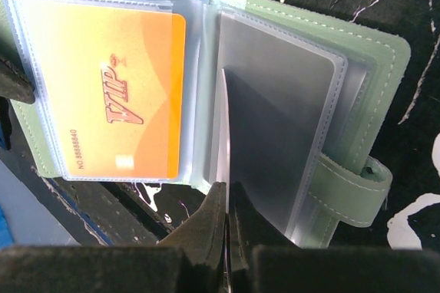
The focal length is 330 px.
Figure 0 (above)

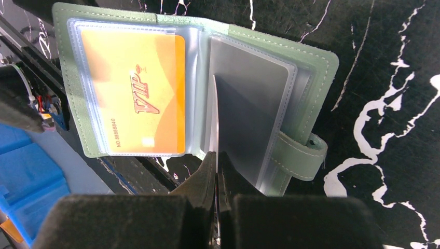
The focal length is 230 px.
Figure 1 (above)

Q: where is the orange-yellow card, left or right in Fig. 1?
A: Left
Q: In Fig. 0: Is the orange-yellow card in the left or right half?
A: Left
